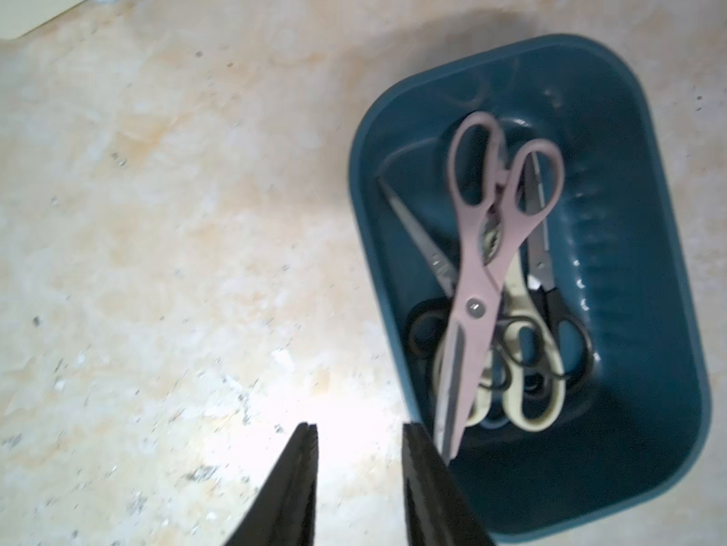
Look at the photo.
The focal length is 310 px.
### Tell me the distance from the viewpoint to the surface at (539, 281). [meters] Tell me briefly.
Roughly 0.227 m from the viewpoint.

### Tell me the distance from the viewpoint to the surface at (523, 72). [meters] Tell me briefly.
Roughly 0.179 m from the viewpoint.

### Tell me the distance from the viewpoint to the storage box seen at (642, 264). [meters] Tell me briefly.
Roughly 0.188 m from the viewpoint.

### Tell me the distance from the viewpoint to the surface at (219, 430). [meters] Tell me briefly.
Roughly 0.229 m from the viewpoint.

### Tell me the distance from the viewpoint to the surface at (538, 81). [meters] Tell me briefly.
Roughly 0.188 m from the viewpoint.

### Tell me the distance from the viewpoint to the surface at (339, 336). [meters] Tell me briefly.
Roughly 0.229 m from the viewpoint.

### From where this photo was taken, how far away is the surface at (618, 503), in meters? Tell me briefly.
Estimated at 0.176 m.

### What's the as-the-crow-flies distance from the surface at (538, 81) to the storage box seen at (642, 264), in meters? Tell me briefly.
About 0.120 m.

